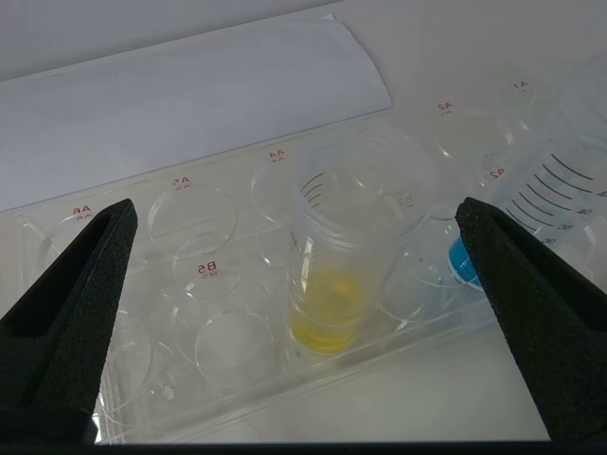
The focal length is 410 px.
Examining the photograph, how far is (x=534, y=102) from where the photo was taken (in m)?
0.281

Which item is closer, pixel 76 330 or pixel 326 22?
pixel 76 330

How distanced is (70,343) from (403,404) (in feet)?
0.496

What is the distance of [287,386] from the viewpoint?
18.1cm

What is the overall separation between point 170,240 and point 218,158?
0.197 feet

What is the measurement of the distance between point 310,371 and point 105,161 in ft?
0.546

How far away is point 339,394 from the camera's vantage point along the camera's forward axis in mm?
183

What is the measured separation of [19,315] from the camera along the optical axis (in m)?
0.073

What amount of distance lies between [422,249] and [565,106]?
0.114 m

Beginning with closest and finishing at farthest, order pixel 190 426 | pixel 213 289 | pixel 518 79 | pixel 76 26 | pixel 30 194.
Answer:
pixel 190 426
pixel 213 289
pixel 30 194
pixel 76 26
pixel 518 79

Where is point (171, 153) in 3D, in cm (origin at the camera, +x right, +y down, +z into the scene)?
(-8.0, -4.4, 23.8)

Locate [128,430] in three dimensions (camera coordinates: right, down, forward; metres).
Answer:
(-0.074, 0.086, 0.166)

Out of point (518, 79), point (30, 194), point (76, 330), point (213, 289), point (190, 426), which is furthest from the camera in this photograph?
point (518, 79)

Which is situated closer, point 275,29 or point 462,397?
point 462,397

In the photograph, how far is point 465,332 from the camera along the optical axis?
0.201 meters

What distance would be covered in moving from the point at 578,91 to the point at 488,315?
12.5 centimetres

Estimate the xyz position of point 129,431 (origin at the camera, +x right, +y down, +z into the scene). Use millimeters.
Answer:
(-74, 86, 166)

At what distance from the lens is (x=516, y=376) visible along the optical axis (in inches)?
7.59

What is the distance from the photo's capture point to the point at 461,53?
0.300 metres

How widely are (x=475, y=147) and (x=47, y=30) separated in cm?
28.7

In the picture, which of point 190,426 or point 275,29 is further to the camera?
point 275,29

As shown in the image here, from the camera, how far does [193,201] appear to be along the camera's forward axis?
0.224m

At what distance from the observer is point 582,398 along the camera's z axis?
76 mm
